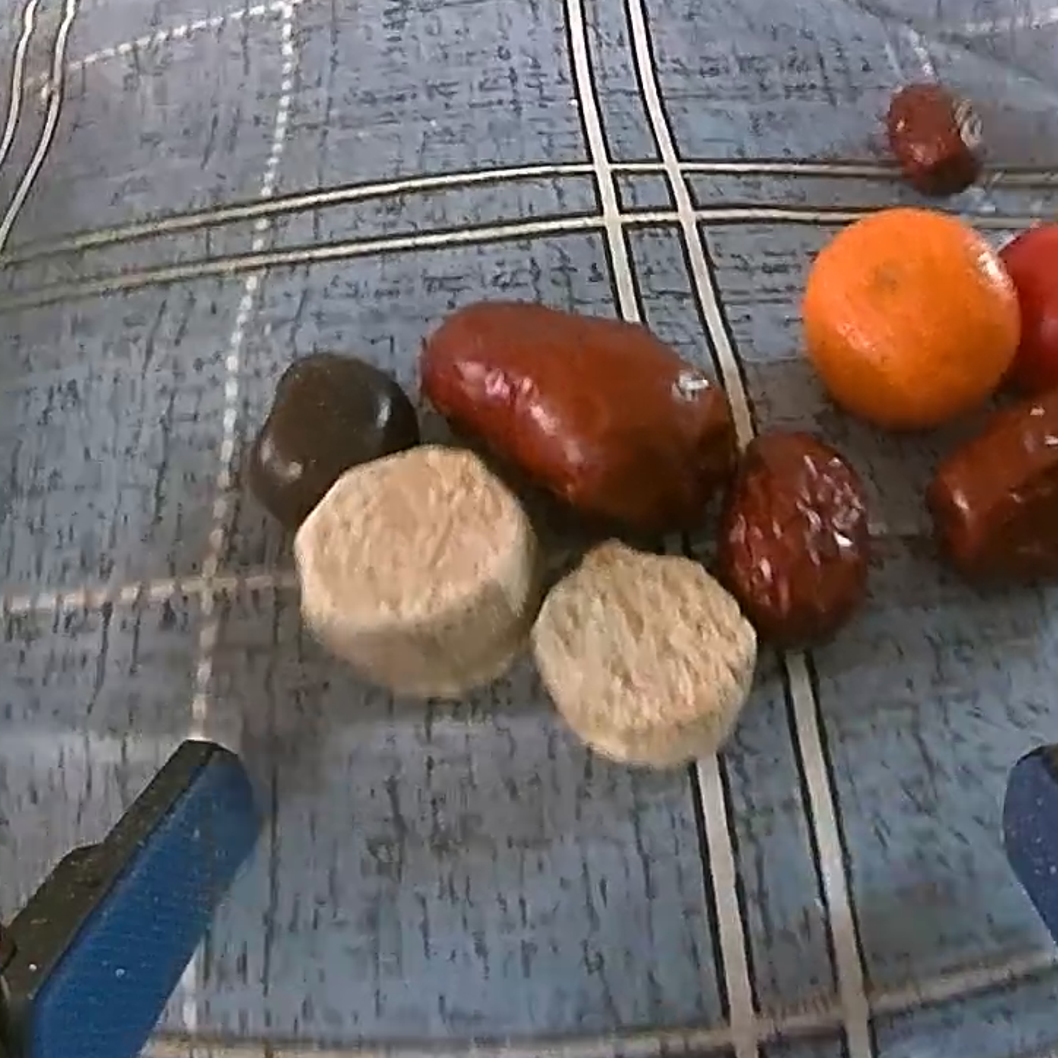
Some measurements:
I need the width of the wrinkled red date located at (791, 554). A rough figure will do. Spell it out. two centimetres
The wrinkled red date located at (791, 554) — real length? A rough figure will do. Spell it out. three centimetres
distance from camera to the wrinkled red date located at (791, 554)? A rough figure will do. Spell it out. eleven centimetres
